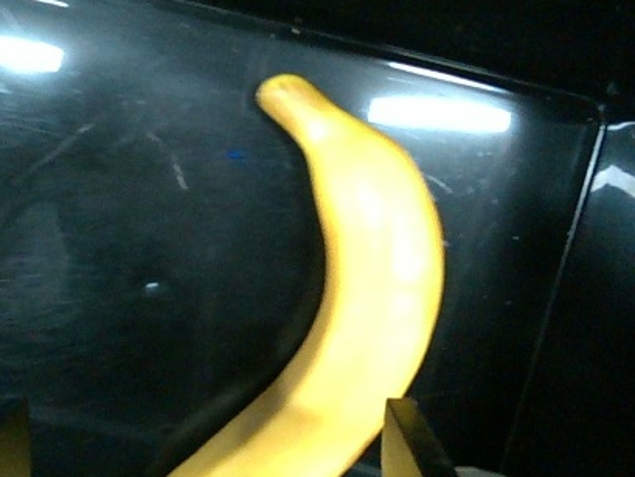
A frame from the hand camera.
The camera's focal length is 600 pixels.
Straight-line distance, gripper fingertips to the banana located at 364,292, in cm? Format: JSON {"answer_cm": 6.5}
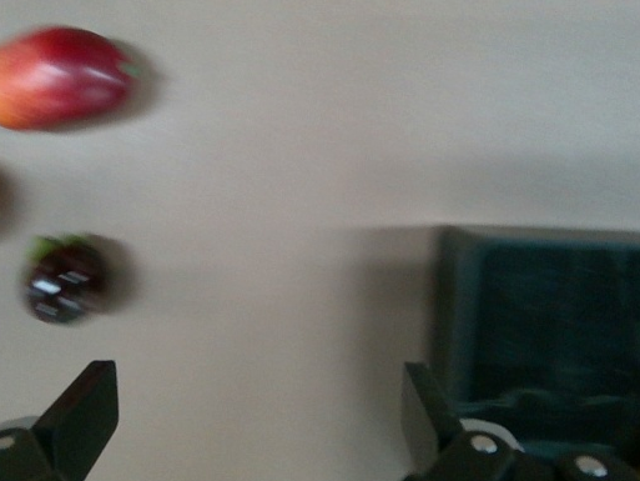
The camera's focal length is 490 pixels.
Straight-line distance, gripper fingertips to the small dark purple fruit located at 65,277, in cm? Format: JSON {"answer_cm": 22.1}
